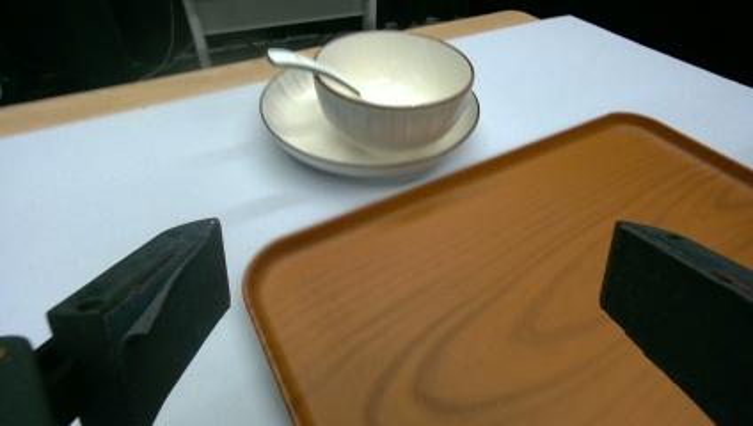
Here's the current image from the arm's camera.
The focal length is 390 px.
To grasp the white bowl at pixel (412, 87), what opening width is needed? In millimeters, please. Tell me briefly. About 102 millimetres across.
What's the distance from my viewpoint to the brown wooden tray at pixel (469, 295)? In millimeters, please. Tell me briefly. The camera is 227 millimetres from the brown wooden tray at pixel (469, 295).
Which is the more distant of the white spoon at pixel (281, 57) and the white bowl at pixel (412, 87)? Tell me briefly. Probably the white bowl.
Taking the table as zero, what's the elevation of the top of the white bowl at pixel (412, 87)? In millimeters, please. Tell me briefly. Its top is 72 millimetres up.
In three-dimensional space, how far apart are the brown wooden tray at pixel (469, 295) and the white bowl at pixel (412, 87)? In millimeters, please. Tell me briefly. Estimated: 176 millimetres.
